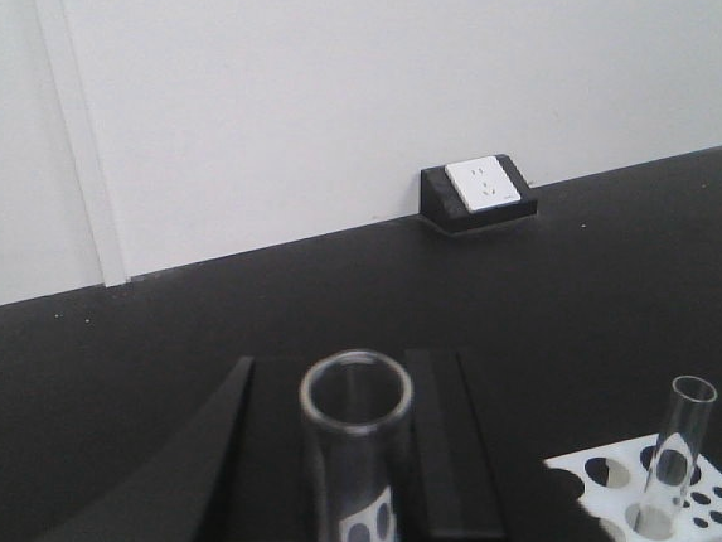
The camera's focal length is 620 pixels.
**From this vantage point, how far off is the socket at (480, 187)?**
0.874 meters

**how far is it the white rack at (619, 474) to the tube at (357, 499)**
0.317 meters

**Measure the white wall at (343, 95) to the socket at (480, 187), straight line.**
0.235 meters

